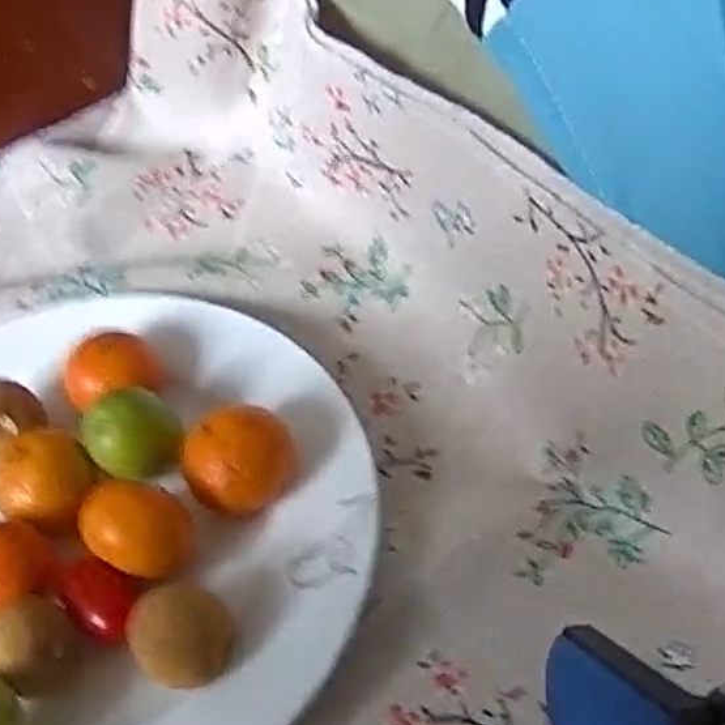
The breadth of the fruits is about 3.5 centimeters.
Seen from the camera, the fruits lies at a depth of 27.1 centimeters.
